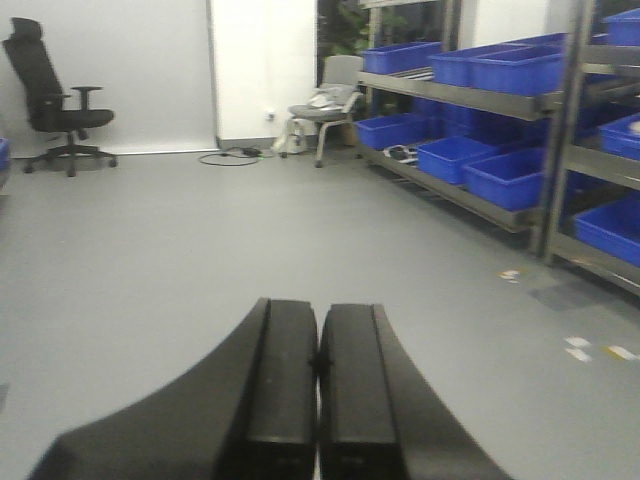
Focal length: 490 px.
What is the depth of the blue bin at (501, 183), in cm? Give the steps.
Actual size ≈ 38.5 cm
Opposite edges: (469, 190), (542, 175)
Apparent size = sqrt((542 - 469)^2 + (190 - 175)^2) = 75 px
Depth = focal length * actual size / apparent size = 490 * 38.5 / 75 = 251.5 cm
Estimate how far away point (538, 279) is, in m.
2.132
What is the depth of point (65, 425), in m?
1.421
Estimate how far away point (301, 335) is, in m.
0.104
